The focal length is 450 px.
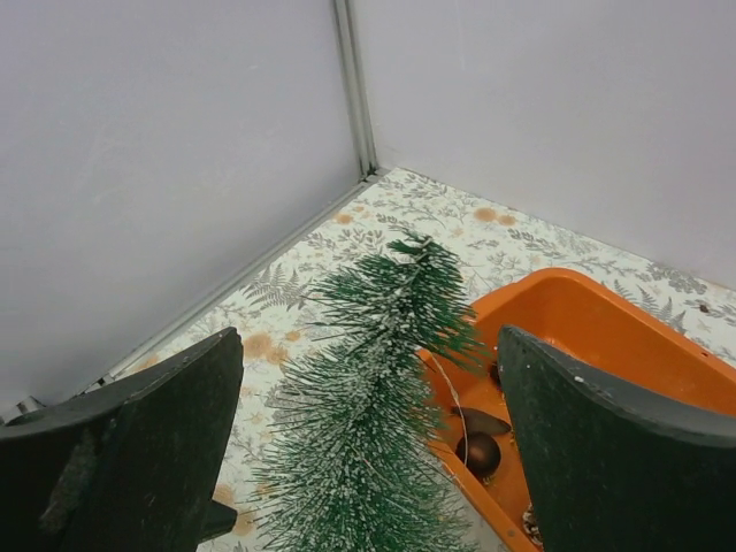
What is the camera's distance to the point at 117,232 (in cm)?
64.6

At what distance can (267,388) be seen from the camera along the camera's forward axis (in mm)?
614

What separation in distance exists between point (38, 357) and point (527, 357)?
0.736 meters

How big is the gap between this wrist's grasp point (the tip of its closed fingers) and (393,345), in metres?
0.028

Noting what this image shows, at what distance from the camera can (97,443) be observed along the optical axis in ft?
0.233

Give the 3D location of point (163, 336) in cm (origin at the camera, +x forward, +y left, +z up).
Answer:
(72.4, 33.7, -9.0)

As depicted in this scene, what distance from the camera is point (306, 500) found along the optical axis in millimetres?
201

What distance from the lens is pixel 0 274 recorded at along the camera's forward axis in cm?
56.0

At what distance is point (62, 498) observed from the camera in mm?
64

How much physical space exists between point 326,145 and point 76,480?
2.832 ft

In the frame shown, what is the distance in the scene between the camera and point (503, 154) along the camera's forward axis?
0.747 m

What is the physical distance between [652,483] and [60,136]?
2.209ft

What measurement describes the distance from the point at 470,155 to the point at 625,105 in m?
0.268

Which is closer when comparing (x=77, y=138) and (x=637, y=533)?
(x=637, y=533)

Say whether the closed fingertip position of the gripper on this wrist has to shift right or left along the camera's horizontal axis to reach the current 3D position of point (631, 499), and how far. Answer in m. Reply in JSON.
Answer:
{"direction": "right", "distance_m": 0.044}

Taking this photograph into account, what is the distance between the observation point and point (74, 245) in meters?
0.609

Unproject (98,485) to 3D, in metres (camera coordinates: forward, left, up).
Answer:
(0.071, 0.044, -0.033)

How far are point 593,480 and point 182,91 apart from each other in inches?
27.51

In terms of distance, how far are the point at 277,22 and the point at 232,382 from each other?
71.2 cm

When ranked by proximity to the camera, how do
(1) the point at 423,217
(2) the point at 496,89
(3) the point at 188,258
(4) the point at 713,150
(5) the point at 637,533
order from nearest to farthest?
(5) the point at 637,533, (4) the point at 713,150, (2) the point at 496,89, (3) the point at 188,258, (1) the point at 423,217

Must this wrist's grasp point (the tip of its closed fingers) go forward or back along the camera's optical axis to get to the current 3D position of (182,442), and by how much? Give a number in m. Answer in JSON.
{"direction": "back", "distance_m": 0.047}

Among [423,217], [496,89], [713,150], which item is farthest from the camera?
[423,217]

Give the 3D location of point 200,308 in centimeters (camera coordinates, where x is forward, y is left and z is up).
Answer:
(75.2, 28.7, -4.7)

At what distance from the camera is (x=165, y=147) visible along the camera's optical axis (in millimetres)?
646

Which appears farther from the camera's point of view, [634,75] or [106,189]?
[106,189]

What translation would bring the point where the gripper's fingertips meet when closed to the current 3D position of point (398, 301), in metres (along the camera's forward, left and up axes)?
(0.022, -0.012, 0.011)

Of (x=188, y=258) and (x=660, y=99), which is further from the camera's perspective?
(x=188, y=258)
